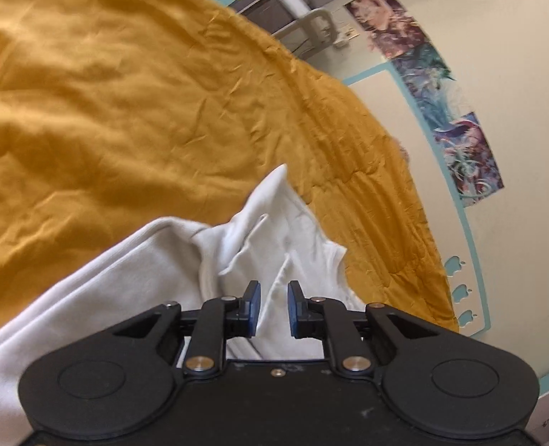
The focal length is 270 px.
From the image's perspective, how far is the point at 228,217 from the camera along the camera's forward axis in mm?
233

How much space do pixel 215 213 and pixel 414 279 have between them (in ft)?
2.824

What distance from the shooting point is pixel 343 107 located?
73.6 cm

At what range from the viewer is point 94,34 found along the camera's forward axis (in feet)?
0.429

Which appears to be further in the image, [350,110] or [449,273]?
[449,273]

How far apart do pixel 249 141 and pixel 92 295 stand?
25.0cm

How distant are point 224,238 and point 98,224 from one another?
0.098 metres

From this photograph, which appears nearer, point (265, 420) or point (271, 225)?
point (265, 420)

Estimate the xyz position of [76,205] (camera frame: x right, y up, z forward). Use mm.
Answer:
(-102, 9, 109)

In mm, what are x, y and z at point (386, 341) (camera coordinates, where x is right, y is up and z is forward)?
(34, -37, 72)

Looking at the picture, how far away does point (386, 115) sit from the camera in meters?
1.066

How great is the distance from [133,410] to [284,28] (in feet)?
3.390

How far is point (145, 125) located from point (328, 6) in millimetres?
1440

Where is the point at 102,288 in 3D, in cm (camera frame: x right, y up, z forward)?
(-8.2, -3.1, 10.5)

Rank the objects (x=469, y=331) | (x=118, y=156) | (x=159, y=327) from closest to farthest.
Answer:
(x=159, y=327) < (x=118, y=156) < (x=469, y=331)

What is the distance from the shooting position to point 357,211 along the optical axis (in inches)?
28.96

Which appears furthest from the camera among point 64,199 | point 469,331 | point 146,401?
point 469,331

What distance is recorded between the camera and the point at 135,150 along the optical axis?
15.5cm

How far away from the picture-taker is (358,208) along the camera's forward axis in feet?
2.402

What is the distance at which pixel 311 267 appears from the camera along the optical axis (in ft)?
1.148

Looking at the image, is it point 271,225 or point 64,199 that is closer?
point 64,199

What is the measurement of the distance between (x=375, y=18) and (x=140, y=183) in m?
1.444

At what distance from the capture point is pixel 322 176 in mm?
544
